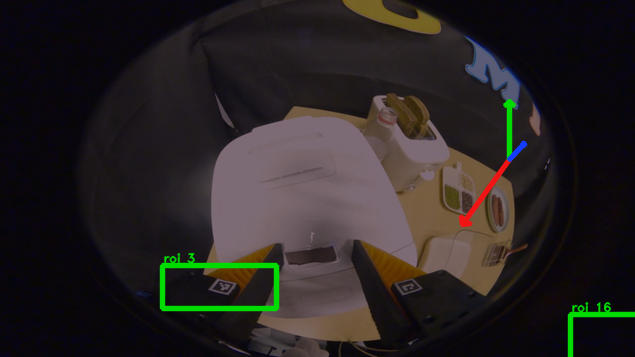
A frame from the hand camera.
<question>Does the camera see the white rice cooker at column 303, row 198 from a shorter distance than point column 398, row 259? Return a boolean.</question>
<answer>False</answer>
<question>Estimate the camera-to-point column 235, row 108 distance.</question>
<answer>15.4 in</answer>
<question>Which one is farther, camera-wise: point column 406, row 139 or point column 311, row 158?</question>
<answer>Point column 406, row 139</answer>
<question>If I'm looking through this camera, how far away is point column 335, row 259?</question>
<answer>5.0 in</answer>
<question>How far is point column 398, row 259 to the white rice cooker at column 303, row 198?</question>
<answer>4.3 in</answer>
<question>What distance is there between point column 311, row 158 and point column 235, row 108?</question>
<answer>15.6 in</answer>
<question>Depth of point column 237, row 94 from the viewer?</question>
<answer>13.4 in</answer>
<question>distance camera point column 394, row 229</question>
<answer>5.2 in</answer>
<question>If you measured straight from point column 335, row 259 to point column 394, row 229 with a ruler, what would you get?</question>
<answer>2.5 in</answer>
